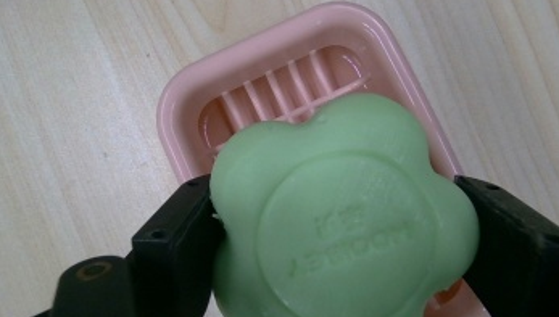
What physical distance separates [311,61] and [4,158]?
13.4 cm

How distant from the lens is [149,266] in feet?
0.217

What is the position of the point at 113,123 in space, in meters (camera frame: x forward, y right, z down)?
(0.150, -0.069, -0.015)

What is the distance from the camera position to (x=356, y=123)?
0.072m

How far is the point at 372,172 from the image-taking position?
68mm

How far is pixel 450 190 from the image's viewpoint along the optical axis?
7.4 cm

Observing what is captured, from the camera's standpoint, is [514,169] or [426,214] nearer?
[426,214]

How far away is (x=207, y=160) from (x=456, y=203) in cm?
7.8

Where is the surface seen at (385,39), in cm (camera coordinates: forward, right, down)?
(11.0, 3.4, -3.8)

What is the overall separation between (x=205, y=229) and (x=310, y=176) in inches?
1.03

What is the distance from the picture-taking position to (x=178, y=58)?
15.0 centimetres

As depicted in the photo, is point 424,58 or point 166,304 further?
point 424,58

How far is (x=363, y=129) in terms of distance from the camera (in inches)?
2.82

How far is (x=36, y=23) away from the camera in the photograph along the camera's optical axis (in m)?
0.155

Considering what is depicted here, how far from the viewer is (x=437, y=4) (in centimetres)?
14.4

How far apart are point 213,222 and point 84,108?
103 millimetres

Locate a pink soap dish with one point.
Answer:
(284,57)

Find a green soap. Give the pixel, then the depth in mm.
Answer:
(340, 235), 68 mm

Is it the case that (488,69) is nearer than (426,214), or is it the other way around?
(426,214)
